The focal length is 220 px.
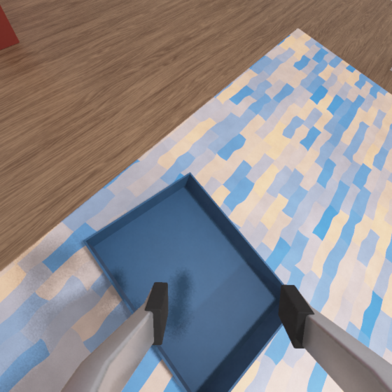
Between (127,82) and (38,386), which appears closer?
(38,386)

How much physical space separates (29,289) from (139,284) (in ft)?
0.431

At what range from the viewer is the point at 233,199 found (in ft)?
1.221

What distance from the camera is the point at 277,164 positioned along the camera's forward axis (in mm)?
421

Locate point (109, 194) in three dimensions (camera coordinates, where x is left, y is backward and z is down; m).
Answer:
(0.132, -0.332, -0.003)

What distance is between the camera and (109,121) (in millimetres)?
1302

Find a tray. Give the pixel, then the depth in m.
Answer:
(200, 280), 0.309 m

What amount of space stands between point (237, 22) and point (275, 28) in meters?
0.385

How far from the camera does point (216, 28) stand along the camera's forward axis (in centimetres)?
187.2

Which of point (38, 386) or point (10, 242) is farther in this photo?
point (10, 242)

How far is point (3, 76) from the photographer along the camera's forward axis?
1271 mm

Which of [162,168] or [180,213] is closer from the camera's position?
[180,213]

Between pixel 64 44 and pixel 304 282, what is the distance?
75.31 inches

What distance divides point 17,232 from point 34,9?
5.228 ft

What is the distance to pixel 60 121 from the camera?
1.237m

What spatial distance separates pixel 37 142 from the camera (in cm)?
116.1

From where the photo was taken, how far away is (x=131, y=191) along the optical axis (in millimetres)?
341

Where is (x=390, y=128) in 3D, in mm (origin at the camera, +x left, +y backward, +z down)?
(-481, -537, -165)
